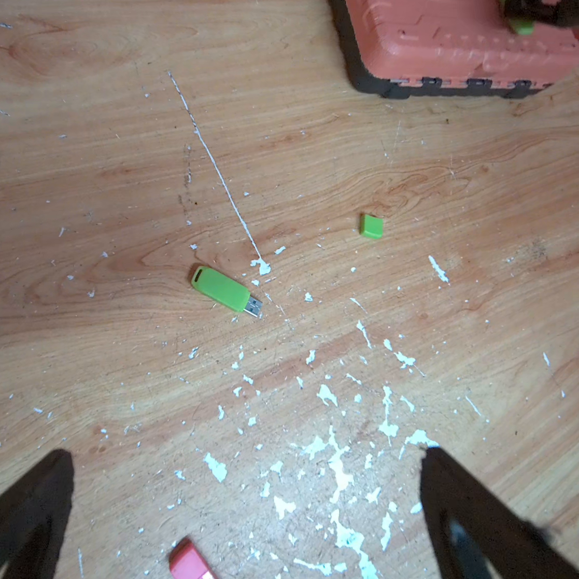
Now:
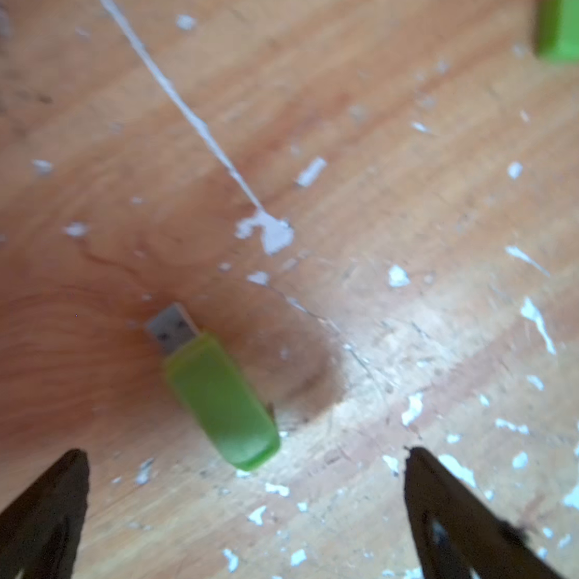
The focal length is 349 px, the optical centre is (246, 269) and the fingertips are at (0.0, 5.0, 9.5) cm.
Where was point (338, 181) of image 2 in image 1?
[289, 255]
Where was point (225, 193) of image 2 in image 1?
[249, 249]
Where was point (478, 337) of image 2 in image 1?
[339, 332]
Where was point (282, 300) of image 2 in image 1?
[263, 293]
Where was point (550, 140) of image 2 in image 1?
[366, 262]
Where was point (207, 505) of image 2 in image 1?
[216, 378]
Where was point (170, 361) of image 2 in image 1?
[216, 305]
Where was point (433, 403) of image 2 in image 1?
[319, 357]
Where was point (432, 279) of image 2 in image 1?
[321, 301]
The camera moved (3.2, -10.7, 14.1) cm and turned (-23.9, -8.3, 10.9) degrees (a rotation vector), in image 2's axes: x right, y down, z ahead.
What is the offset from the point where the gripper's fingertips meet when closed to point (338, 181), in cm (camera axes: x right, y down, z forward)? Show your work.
Match in image 1: (289, 255)
Lens distortion: small
Without the rotation = (289, 255) rotated by (23.9, 8.3, -10.9) degrees = (331, 80)
Parallax in y = 80 - 181 = -101 px
Pixels from centre = 80 - 269 = -189 px
Depth = (focal length * move down - pixels from centre * move ahead) / parallax = (349 * (-10.7) - (-189) * 14.1) / (-101) = (-3734.3 - (-2664.9)) / (-101) = -1069.4 / (-101) = 10.6 cm
Right of the camera: about 2.8 cm
Down from the camera: about -2.5 cm
From the fingertips = (right, down, depth) - fingertips = (2.8, -2.5, 10.6) - (0.0, 5.0, 9.5) = (2.8, -7.5, 1.1) cm
Would the fingertips close on that exact spot? no
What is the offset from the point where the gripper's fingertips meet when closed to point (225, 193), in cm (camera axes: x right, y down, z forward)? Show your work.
Match in image 1: (249, 249)
Lens distortion: small
Without the rotation = (249, 249) rotated by (23.9, 8.3, -10.9) degrees = (284, 84)
Parallax in y = 84 - 193 = -109 px
Pixels from centre = 84 - 269 = -185 px
Depth = (focal length * move down - pixels from centre * move ahead) / parallax = (349 * (-10.7) - (-185) * 14.1) / (-109) = (-3734.3 - (-2608.5)) / (-109) = -1125.8 / (-109) = 10.3 cm
Right of the camera = (x - centre x) * depth / focal length = (225 - 246) * 10.3 / 349 = -0.6 cm
Down from the camera = (y - centre y) * depth / focal length = (193 - 269) * 10.3 / 349 = -2.2 cm
From the fingertips = (right, down, depth) - fingertips = (-0.6, -2.2, 10.3) - (0.0, 5.0, 9.5) = (-0.6, -7.2, 0.8) cm
Would the fingertips close on that exact spot? no
